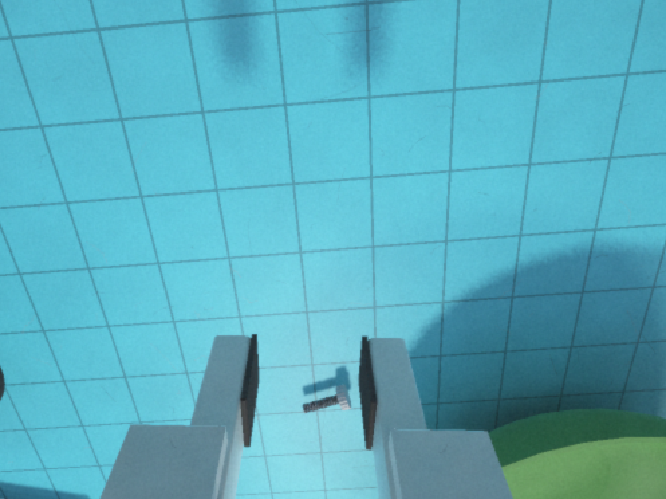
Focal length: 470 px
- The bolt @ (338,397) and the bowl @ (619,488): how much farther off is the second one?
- About 4.8 cm.
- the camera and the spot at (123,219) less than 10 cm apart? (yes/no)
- No.
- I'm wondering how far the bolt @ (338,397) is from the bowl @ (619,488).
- About 17.8 cm.
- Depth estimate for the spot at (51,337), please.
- About 22.0 cm.
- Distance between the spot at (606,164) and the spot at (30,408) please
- About 29.5 cm.
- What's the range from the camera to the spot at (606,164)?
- About 19.4 cm.
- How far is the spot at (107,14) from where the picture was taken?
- About 15.9 cm.
